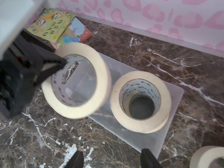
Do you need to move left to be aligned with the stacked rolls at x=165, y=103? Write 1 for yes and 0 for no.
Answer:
0
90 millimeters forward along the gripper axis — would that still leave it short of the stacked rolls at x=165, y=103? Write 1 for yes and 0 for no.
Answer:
1
